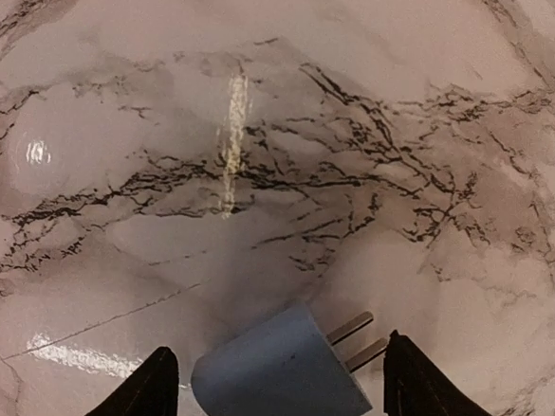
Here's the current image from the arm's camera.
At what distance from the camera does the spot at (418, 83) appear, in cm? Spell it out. Eleven centimetres
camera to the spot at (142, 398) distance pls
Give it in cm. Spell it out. Seven centimetres
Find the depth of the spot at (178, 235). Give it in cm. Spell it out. Eleven centimetres
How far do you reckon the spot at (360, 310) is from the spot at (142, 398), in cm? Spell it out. Eight centimetres
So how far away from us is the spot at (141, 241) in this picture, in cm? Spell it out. Eleven centimetres
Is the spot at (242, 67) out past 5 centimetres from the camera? Yep
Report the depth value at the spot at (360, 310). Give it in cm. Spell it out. Eleven centimetres
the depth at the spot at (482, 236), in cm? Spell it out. Eleven centimetres
